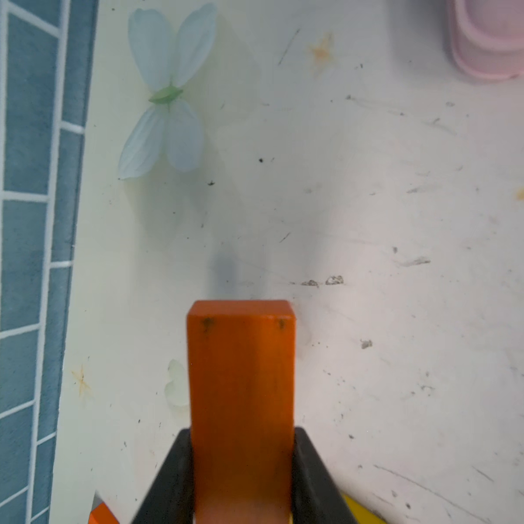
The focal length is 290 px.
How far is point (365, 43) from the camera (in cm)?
12.9
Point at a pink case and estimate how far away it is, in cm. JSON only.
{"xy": [509, 37], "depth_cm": 8.8}
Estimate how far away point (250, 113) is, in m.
0.16
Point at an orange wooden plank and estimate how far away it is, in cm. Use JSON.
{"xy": [242, 333], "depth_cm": 7.6}
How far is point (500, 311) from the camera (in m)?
0.11
